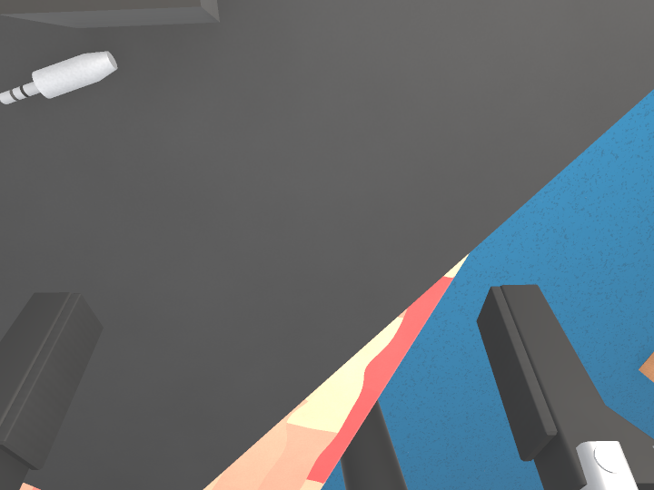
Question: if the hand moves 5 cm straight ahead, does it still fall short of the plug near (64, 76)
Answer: Yes.

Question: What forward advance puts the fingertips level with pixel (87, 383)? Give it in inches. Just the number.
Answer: 1.0

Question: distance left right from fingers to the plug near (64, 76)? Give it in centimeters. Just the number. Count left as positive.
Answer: +7.1

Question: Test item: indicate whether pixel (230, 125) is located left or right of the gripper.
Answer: left

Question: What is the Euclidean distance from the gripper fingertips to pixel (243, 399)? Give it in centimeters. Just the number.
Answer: 11.5

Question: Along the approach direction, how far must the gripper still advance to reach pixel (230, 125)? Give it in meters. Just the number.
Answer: 0.073

